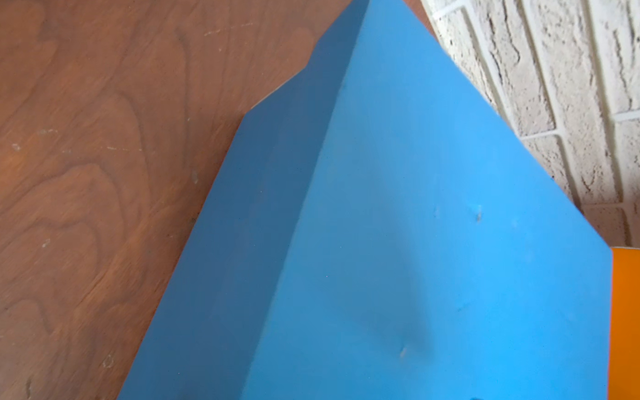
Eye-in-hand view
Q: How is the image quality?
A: Well lit but slightly soft.
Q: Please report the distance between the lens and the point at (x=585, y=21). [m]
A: 0.310 metres.
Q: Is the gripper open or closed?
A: No gripper fingers can be clearly made out, so it isn't possible to tell.
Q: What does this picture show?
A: A large blue object with flat, angled sides fills much of the view, with a brown wood-grain surface on the left, a whitish brick-patterned surface at the upper right and a bit of orange at the right edge.
